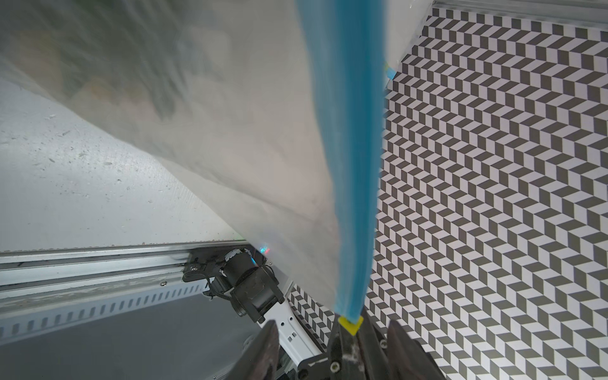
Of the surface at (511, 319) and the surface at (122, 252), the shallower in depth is the surface at (122, 252).
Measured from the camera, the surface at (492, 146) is 50.2 cm away.
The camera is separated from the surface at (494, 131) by 50.1 cm.
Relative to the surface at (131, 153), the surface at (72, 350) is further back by 6.5 cm.
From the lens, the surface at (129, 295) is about 36.0 cm away.
